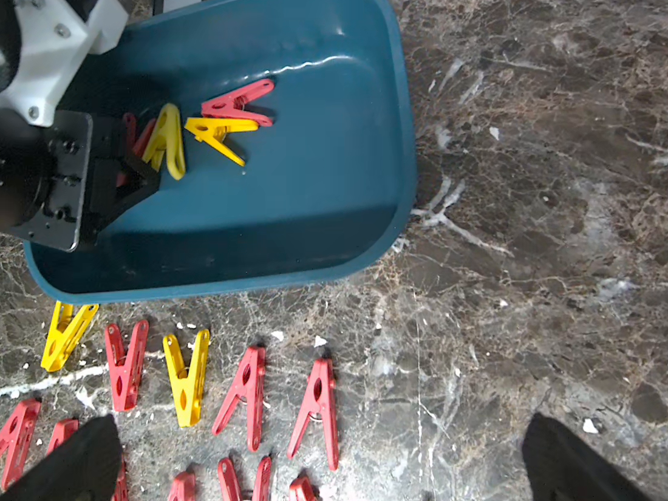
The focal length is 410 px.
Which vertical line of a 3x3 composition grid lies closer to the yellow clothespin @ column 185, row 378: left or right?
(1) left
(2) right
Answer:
1
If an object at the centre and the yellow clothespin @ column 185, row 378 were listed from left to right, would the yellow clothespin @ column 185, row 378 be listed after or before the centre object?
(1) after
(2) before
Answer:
2
